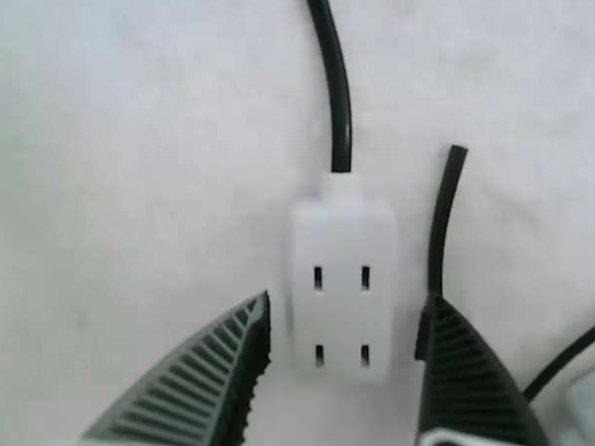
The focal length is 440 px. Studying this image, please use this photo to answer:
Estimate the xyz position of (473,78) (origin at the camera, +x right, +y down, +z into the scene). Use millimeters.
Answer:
(46, -38, 118)

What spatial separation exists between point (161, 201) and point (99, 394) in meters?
0.076

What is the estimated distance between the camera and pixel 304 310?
0.134m

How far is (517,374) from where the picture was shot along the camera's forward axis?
0.141 m

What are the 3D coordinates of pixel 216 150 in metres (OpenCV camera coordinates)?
(-0.024, -0.021, 0.130)

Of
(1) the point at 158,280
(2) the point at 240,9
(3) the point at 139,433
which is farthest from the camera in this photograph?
(1) the point at 158,280

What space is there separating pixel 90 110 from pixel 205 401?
0.090 m

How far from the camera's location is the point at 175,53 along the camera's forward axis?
123 mm

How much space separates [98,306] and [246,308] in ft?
0.200

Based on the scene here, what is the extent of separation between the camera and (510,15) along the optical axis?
0.113 metres

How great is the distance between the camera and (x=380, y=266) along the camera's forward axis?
0.424 ft

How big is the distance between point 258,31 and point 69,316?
4.31 inches

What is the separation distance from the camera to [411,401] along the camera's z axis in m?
0.147

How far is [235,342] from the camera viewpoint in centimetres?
10.5

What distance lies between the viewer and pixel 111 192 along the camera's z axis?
0.136 metres

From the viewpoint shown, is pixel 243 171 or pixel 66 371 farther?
pixel 66 371
